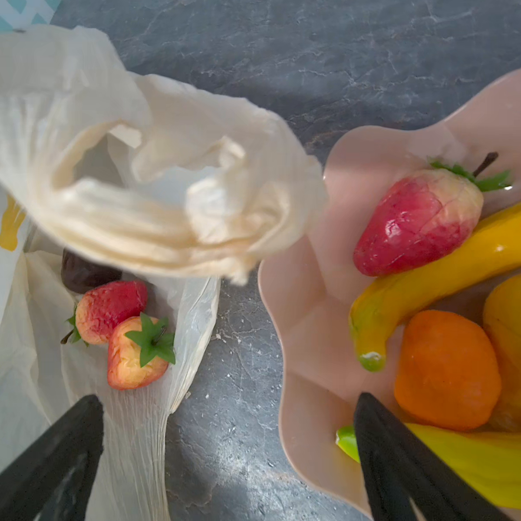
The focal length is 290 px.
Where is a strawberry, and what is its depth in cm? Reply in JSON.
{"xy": [413, 225], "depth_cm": 16.7}
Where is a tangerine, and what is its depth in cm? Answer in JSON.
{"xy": [446, 369], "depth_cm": 15.2}
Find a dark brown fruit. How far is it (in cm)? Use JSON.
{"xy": [84, 275], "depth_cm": 28.8}
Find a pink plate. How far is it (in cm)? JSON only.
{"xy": [305, 316], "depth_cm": 20.1}
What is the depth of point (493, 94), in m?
0.18
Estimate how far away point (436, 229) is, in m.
0.16
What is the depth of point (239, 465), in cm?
22.9
